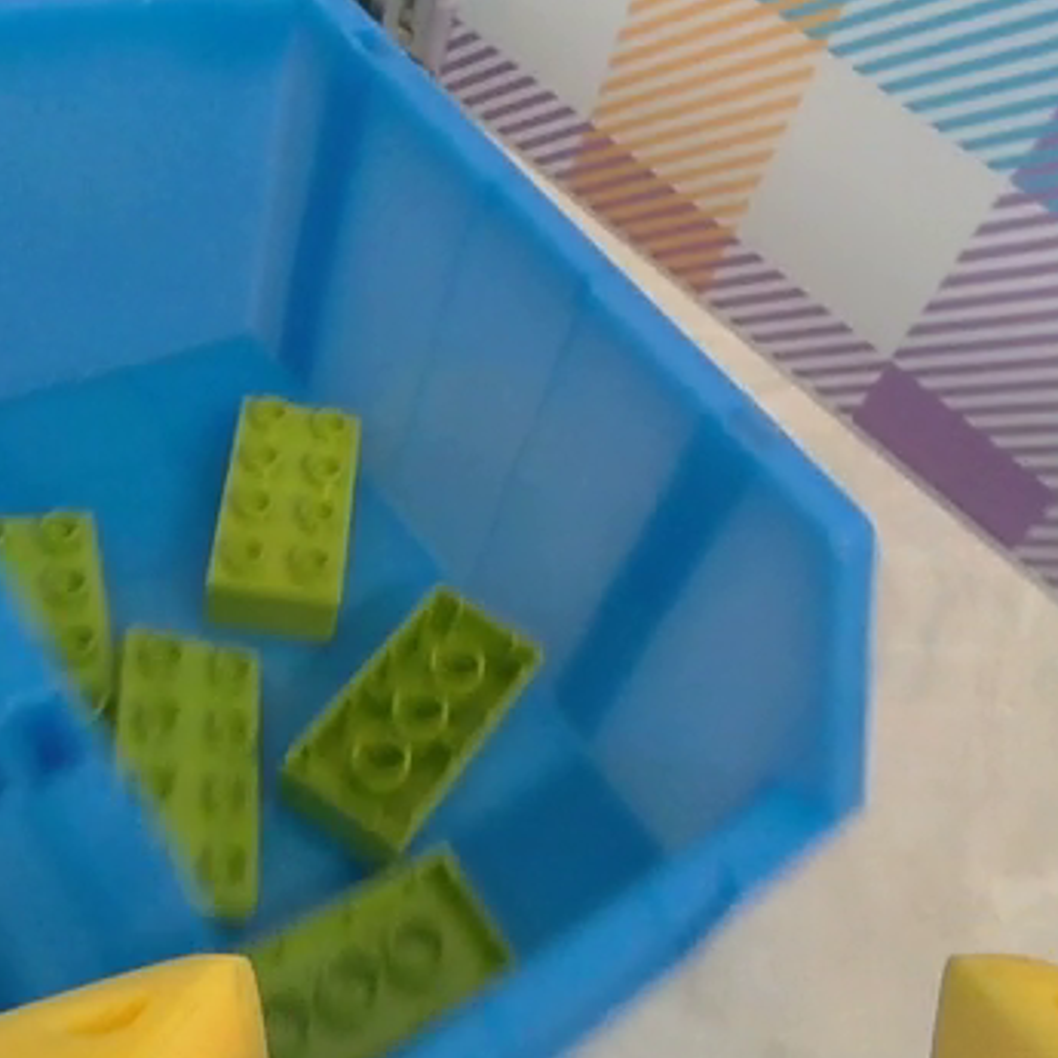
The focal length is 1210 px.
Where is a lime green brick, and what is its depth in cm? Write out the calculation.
Position in the image: (277, 568)
Edge pixels: (222, 507), (349, 531)
Apparent span = √((349 − 222)² + (531 − 507)²) = 129 px
True span ≈ 3.1 cm
Distance from the camera = focal length × true span ÷ apparent span = 1210 × 3.1 ÷ 129 = 29.1 cm
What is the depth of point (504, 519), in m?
0.303
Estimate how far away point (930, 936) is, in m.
0.314
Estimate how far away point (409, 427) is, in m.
0.320
